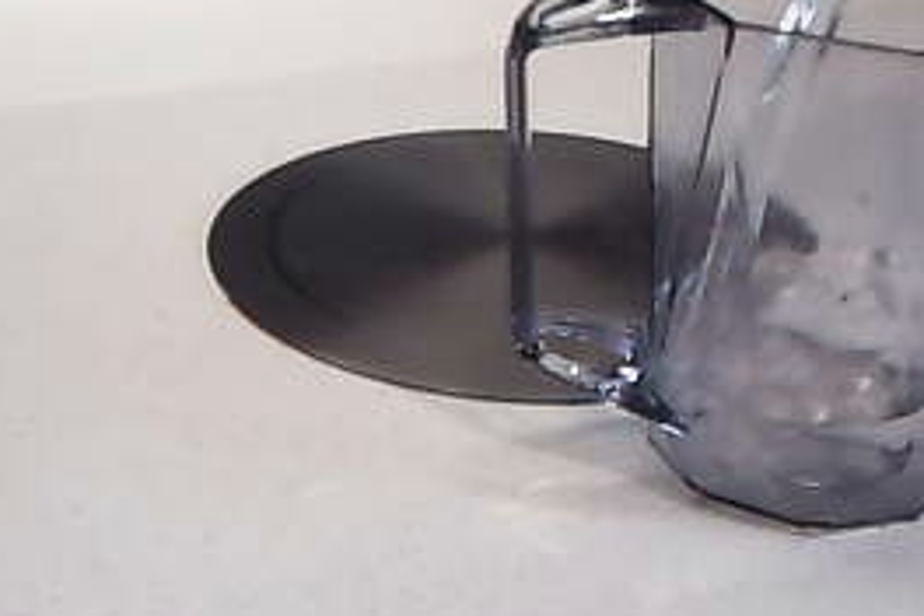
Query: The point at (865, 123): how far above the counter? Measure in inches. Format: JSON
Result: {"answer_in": 3.4}
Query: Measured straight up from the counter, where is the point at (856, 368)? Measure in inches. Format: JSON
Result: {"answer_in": 1.4}
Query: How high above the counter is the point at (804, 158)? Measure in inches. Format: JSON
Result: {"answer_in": 3.1}
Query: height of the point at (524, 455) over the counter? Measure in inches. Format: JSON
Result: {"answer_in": 0.0}
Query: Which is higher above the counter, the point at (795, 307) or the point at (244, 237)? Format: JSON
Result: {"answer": "point at (795, 307)"}
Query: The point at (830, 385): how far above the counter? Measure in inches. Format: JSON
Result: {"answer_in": 1.2}
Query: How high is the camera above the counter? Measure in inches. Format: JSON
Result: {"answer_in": 7.3}
